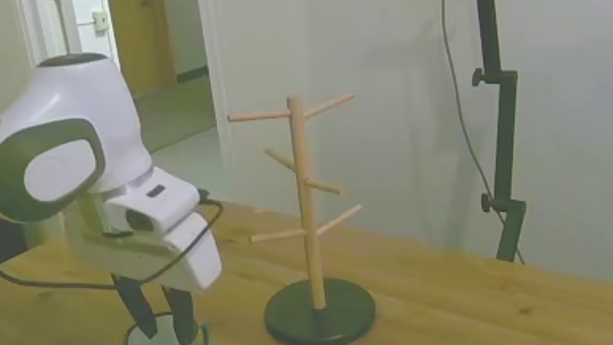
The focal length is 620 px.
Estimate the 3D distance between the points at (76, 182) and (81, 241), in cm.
17.8
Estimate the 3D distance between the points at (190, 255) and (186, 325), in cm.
13.2
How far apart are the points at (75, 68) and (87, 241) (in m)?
0.226
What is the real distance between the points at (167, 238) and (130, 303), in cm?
16.3
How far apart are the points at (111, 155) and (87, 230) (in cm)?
13.9
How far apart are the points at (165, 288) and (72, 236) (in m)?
0.133
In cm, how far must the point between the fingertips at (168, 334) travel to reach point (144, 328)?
2.9
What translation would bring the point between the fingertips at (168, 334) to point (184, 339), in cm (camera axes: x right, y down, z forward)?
2.2, -0.4, -2.8
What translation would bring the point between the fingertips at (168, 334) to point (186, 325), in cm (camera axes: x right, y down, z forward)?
2.4, -2.1, -3.0
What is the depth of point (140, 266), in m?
0.667
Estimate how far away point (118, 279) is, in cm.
71.6
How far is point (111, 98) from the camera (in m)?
0.596
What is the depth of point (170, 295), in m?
0.671
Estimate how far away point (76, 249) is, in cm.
72.4
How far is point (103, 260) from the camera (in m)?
0.702
